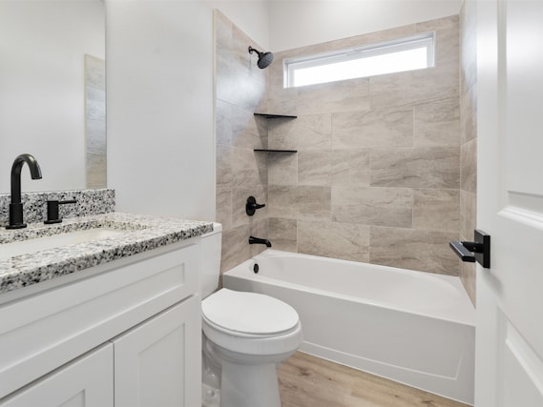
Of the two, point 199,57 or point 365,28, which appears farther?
point 365,28

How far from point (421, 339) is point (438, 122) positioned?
4.93 feet

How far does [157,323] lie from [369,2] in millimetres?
2687

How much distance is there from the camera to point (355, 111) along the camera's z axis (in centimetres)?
235

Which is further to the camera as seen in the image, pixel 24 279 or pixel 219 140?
pixel 219 140

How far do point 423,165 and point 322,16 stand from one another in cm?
153

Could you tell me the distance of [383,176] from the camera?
228 centimetres

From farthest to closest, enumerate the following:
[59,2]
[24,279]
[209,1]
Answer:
[209,1], [59,2], [24,279]

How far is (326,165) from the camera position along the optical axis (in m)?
2.47

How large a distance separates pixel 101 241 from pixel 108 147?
0.75 m

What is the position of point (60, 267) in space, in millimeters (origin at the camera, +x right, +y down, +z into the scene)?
(-430, 130, 569)

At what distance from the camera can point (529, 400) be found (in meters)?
0.42

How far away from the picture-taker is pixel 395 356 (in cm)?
162

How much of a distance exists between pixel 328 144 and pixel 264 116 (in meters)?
0.63

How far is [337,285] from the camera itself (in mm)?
2327

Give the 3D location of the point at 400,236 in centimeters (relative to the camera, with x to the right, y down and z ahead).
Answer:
(101, 26, 225)

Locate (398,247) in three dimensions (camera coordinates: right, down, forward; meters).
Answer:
(1.00, 0.35, 2.25)

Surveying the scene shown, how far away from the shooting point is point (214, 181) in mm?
1978

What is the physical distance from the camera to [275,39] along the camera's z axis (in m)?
2.65

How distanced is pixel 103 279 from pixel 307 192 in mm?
2051

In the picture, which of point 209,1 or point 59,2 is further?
point 209,1

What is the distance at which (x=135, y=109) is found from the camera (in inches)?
55.8

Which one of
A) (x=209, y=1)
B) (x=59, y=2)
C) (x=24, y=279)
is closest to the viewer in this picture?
(x=24, y=279)
